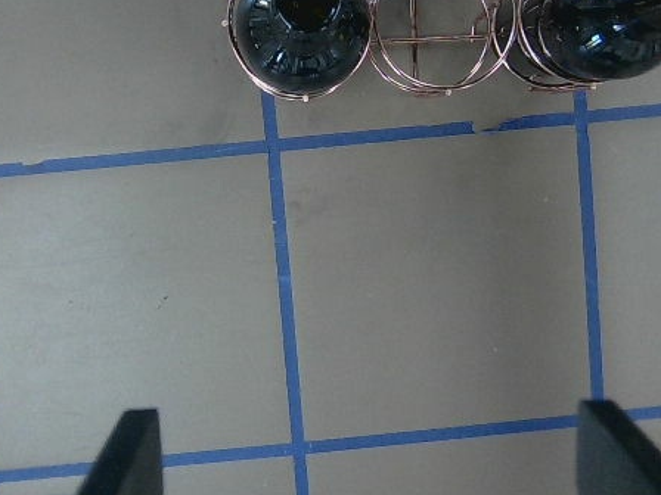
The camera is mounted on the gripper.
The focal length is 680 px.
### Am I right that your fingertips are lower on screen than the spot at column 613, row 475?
no

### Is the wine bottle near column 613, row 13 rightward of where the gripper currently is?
yes

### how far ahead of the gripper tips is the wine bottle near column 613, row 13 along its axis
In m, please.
0.193

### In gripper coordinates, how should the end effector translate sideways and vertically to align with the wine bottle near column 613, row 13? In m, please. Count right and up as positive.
[0.138, 0.119]

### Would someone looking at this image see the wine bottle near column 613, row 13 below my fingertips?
no

